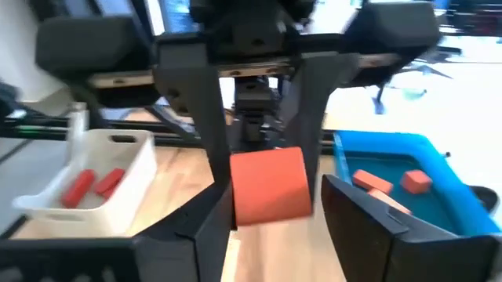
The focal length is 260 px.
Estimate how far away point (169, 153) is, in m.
0.574
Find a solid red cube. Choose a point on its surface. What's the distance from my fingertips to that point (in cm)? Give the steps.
Where the fingertips would meet: pixel (280, 184), depth ≈ 10.9 cm
Solid red cube: pixel (416, 180), depth ≈ 45.7 cm
Forward = object depth − fingertip depth = 45.7 − 10.9 = 34.8 cm
Right of the fingertips ≈ 28.0 cm
Down from the fingertips ≈ 5.3 cm
Distance = √(forward² + right² + down²) = √(34.8² + 28.0² + 5.3²) = 45.0 cm
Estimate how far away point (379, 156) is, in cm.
54.8
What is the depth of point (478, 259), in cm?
3.9
